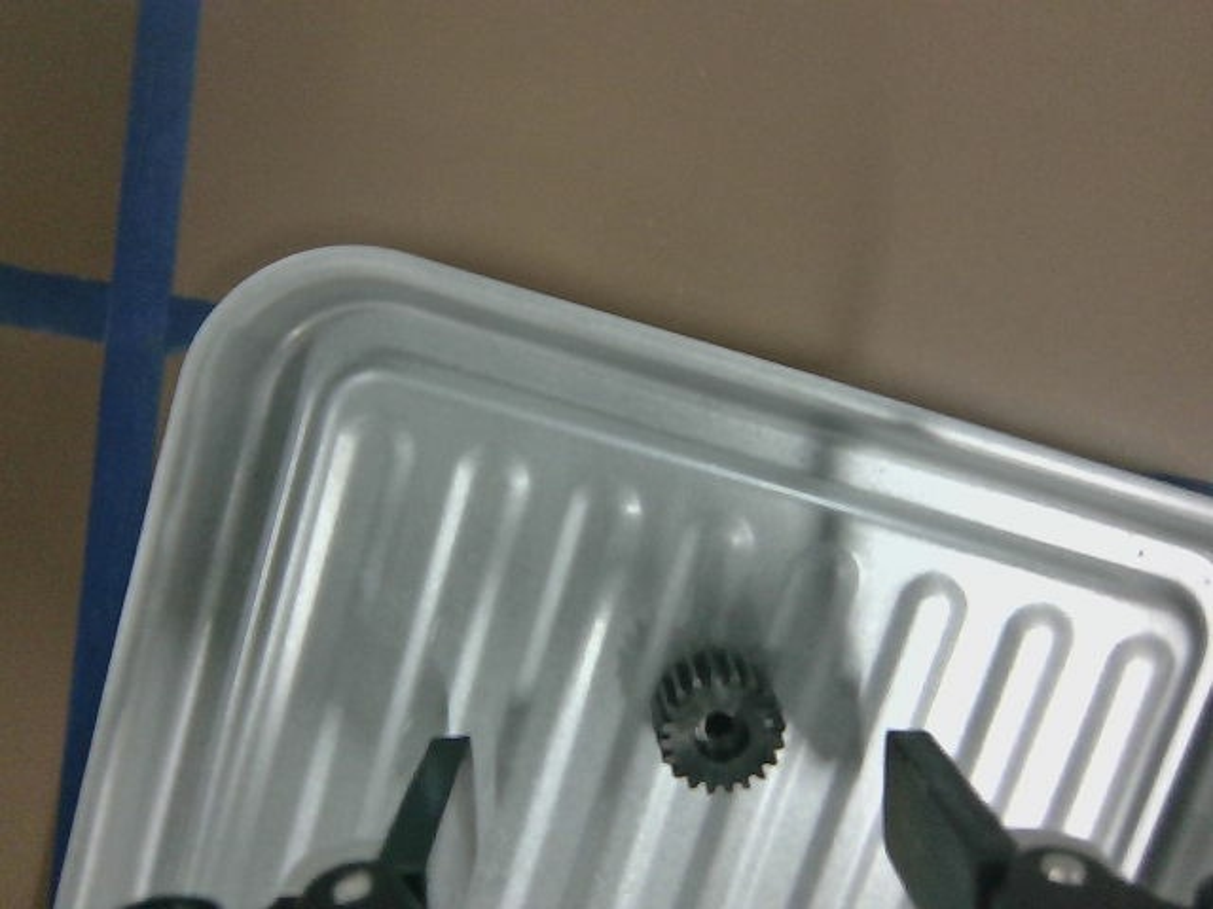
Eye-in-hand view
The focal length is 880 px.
Determine whether the small black bearing gear is wider than 1.6 inches.
(a) Yes
(b) No
(b) No

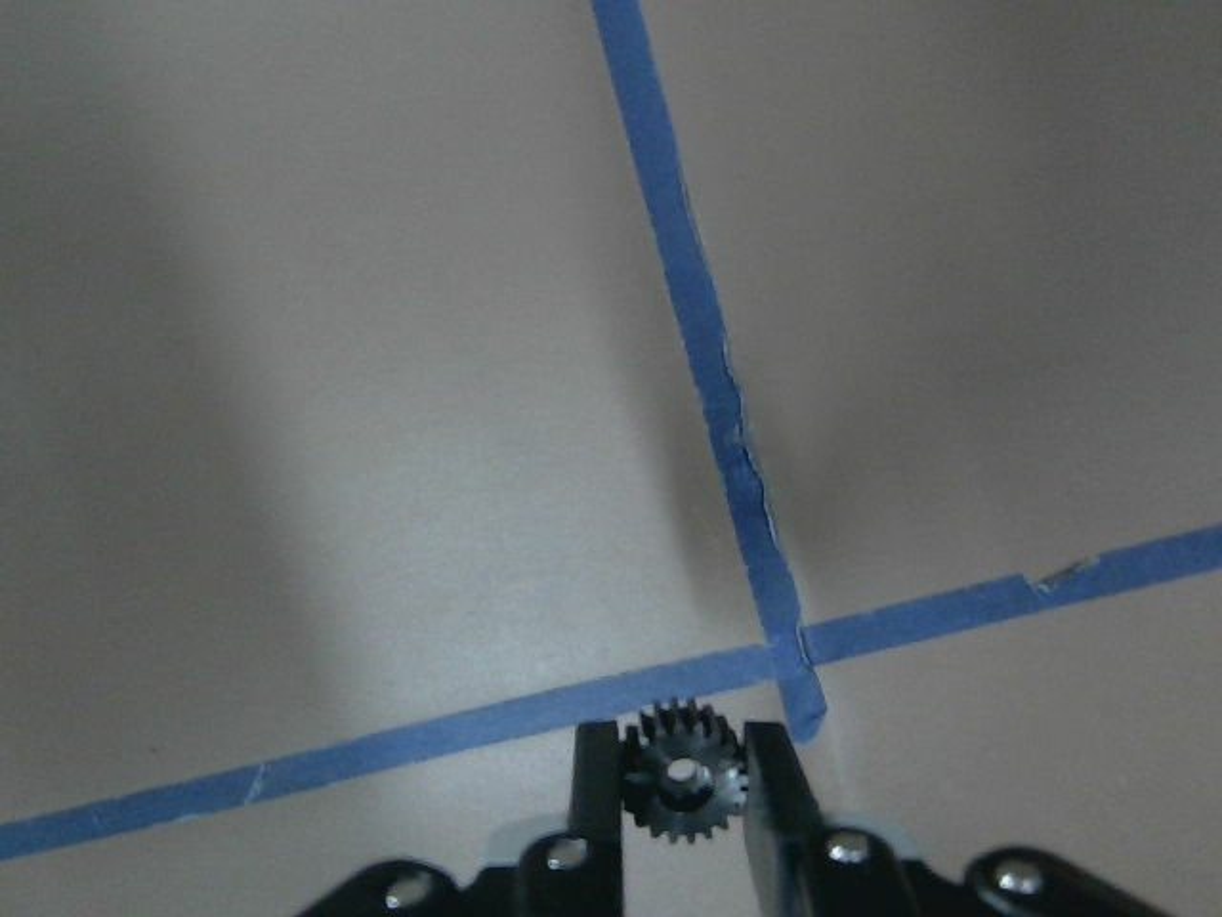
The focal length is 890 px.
Determine whether the bearing gear is wider than 1.6 inches.
(a) No
(b) Yes
(a) No

